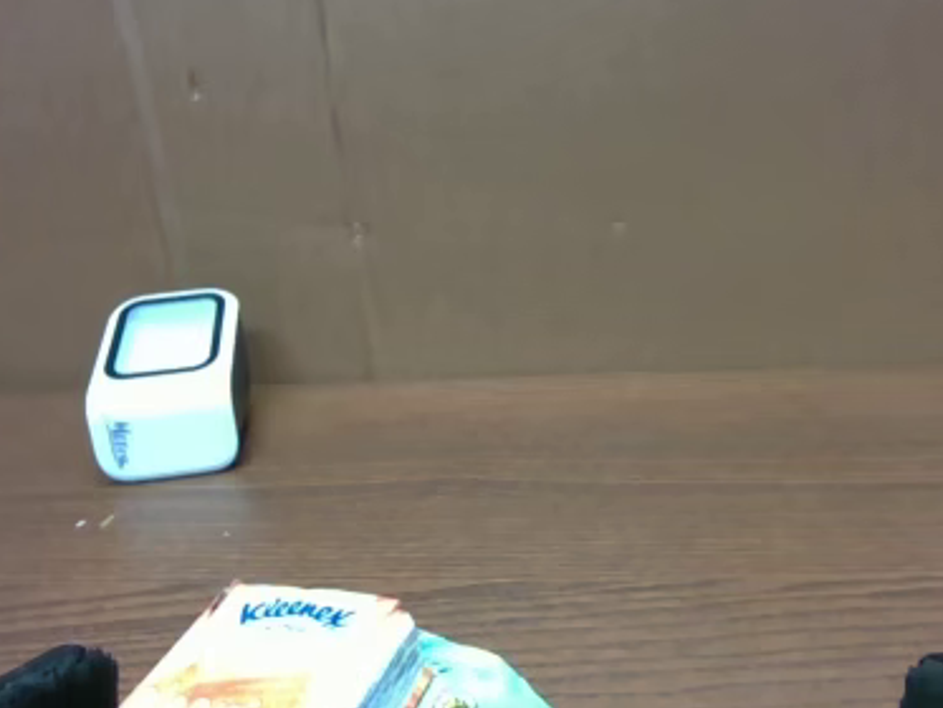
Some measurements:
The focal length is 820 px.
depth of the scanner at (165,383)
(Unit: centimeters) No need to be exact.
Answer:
51 centimeters
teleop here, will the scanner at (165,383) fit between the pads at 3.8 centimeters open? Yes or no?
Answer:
no
